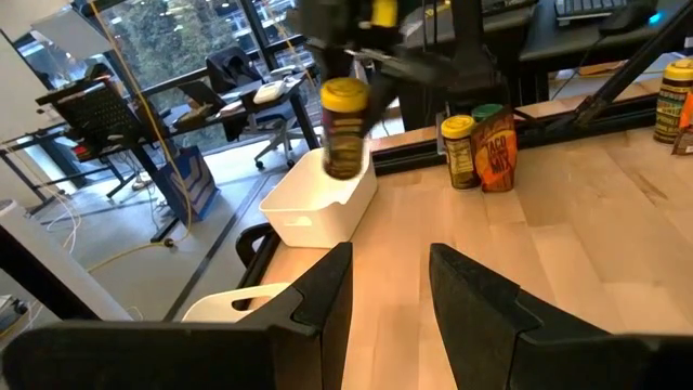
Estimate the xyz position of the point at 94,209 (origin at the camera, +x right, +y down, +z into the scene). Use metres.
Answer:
(-2.705, 0.116, 3.685)

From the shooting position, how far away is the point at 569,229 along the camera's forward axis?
425 mm

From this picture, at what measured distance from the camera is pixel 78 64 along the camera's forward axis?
10.429ft

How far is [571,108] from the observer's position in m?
0.637

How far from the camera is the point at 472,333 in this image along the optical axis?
7.4 cm

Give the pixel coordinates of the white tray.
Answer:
(319, 200)

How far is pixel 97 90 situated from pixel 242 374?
240.7cm

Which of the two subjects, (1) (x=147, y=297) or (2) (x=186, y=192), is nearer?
(1) (x=147, y=297)

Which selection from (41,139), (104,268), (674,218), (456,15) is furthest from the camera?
(41,139)

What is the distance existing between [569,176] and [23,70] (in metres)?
4.398

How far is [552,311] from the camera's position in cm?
6.4

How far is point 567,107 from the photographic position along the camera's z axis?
64.2 cm

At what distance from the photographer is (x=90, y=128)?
6.723 feet

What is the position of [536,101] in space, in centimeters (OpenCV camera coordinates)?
(46.8, -24.4, 87.3)

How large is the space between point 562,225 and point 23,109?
4.540 metres

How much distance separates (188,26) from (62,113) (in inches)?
65.29

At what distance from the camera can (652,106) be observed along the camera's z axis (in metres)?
0.558

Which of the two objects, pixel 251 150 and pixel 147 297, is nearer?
pixel 147 297
